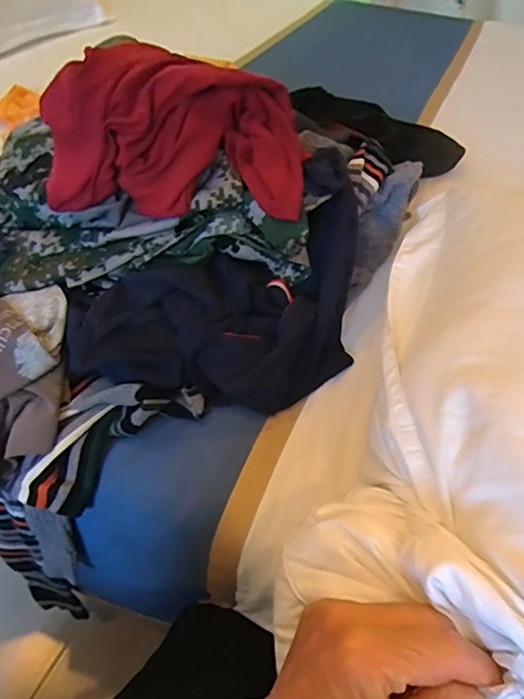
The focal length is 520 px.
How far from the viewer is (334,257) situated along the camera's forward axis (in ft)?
1.914

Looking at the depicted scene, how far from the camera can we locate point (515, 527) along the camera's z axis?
267 mm

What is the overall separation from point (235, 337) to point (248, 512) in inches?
6.64

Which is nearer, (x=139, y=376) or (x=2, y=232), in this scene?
(x=139, y=376)

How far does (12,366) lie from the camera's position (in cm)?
51.3

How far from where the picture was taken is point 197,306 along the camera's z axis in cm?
53.0

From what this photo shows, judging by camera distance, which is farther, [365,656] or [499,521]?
[499,521]

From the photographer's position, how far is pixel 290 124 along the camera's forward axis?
585 millimetres

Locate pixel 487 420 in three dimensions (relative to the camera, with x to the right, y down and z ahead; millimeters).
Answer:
(133, 42, 307)

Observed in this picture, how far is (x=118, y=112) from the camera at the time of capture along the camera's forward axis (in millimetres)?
524

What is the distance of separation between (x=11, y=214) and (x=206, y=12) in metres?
1.221

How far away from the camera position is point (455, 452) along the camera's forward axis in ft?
1.039

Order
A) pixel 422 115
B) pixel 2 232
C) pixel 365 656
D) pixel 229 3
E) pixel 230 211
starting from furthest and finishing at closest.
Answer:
pixel 229 3 > pixel 422 115 > pixel 2 232 > pixel 230 211 > pixel 365 656

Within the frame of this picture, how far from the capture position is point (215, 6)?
151.0 cm

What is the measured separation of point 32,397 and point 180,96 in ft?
1.102

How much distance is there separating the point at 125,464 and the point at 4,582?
670 millimetres

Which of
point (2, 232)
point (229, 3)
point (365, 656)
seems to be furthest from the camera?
point (229, 3)

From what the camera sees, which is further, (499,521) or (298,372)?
(298,372)

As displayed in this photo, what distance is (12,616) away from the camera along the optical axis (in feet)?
3.077

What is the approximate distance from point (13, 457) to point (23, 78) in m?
1.049

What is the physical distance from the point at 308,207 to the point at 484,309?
0.810 ft

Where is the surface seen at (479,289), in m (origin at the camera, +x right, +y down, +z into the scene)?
(0.175, -0.048, 0.419)

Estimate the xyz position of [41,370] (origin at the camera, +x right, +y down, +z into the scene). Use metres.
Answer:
(-0.220, 0.021, 0.517)
